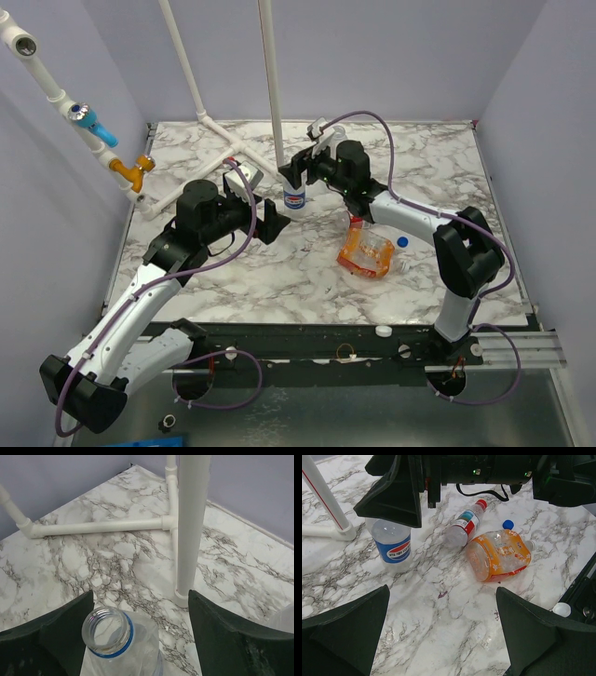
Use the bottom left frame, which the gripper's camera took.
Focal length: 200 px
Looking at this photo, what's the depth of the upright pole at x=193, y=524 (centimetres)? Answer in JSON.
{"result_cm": 19.1}

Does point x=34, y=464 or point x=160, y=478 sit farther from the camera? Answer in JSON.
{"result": "point x=160, y=478"}

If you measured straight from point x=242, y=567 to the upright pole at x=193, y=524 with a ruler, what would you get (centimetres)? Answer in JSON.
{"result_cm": 25.3}

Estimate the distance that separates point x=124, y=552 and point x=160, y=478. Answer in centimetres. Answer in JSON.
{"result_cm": 29.6}

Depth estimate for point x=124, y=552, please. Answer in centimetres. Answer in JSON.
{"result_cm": 44.5}

